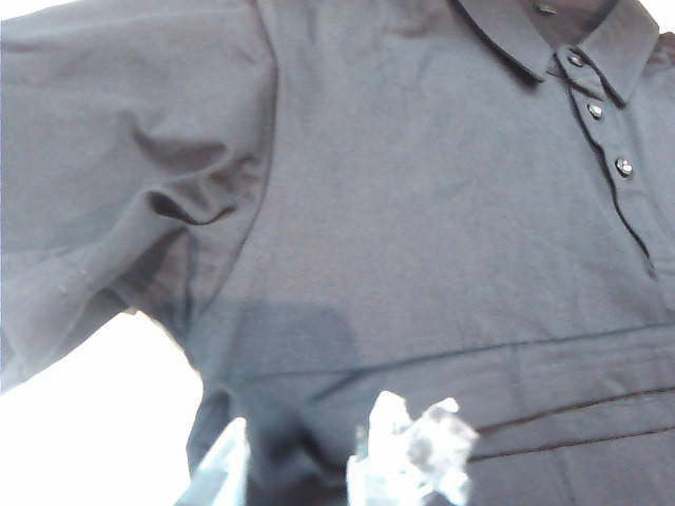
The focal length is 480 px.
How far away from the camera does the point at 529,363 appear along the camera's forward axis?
20.8cm

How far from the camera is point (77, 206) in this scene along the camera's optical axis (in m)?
0.175

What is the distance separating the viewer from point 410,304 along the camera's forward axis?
0.667ft

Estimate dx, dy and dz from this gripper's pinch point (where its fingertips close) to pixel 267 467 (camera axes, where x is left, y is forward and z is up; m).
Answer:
(0.017, 0.065, -0.033)

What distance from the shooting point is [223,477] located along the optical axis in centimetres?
8.1

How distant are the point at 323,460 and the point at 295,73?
0.583 ft

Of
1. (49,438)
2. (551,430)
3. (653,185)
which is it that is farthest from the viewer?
(653,185)

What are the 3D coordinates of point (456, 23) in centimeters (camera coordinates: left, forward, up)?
(-6.9, 30.1, 14.4)

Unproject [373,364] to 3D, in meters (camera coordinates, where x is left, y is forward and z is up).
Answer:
(-0.011, 0.187, -0.043)

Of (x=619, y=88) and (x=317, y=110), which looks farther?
(x=619, y=88)

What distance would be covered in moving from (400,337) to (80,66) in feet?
0.570

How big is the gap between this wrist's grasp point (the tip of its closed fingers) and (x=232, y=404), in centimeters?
7.7

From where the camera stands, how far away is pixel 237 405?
165 millimetres

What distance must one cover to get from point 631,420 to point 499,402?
6.5 centimetres

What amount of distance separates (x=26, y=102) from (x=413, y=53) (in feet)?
0.636

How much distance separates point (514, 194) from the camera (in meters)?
0.252

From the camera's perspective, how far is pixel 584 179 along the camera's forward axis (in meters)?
0.277

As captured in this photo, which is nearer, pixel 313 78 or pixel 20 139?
pixel 20 139

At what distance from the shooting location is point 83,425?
0.483 ft

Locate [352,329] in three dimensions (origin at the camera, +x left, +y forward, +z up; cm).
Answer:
(-0.3, 18.9, -3.0)

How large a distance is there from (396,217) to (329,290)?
0.051m

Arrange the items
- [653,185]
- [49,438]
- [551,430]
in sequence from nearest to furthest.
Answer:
[49,438]
[551,430]
[653,185]

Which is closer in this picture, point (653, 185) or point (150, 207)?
point (150, 207)

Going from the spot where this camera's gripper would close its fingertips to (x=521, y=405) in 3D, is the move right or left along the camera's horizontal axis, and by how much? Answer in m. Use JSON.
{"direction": "right", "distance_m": 0.081}

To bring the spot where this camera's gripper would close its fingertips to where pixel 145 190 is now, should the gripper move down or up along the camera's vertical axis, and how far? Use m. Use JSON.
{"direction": "up", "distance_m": 0.062}

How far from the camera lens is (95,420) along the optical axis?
0.149 m

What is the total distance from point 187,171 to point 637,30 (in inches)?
14.56
